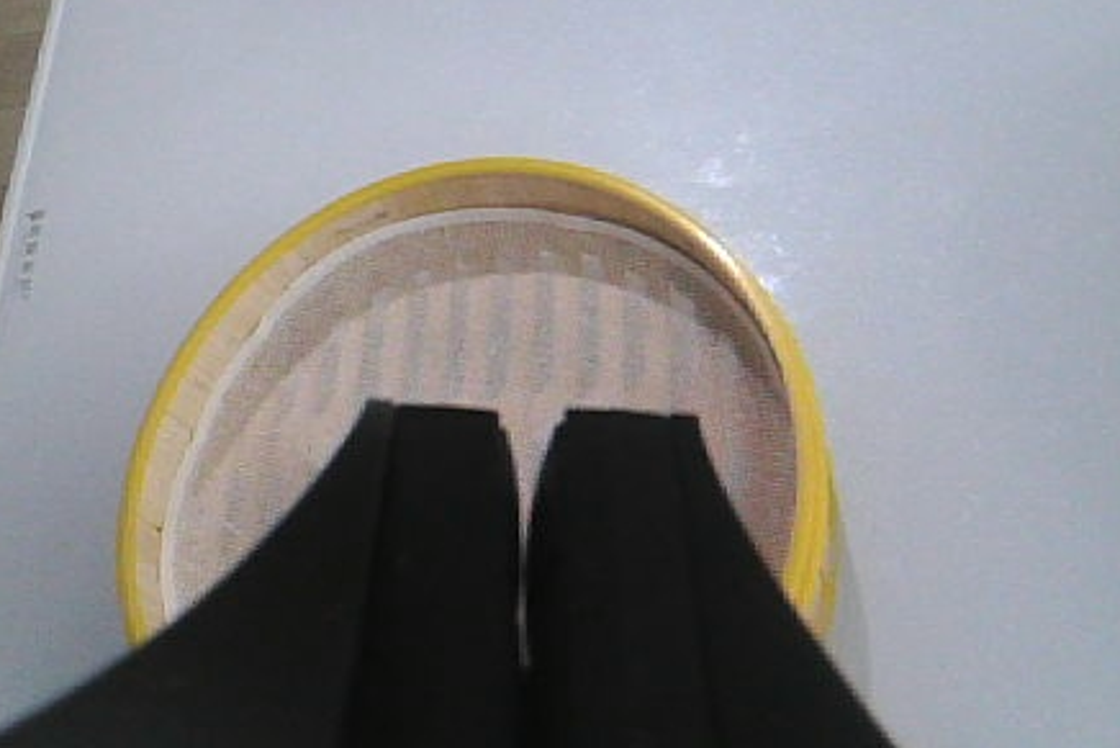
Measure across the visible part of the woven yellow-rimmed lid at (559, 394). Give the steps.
Actual size ≈ 21.5 cm
Opposite edges: (155, 400), (812, 391)
Size in the image = √((812 - 155)² + (400 - 391)²) = 657 px
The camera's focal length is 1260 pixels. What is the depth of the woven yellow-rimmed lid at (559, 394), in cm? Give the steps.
Distance = focal length × actual size / size in the image = 1260 × 21.5 / 657 = 41.2 cm
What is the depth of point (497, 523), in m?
0.096
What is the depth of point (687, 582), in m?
0.089
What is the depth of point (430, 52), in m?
0.554
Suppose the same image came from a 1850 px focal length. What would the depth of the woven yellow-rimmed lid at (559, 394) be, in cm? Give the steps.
Distance = focal length × actual size / size in the image = 1850 × 21.5 / 657 = 60.5 cm
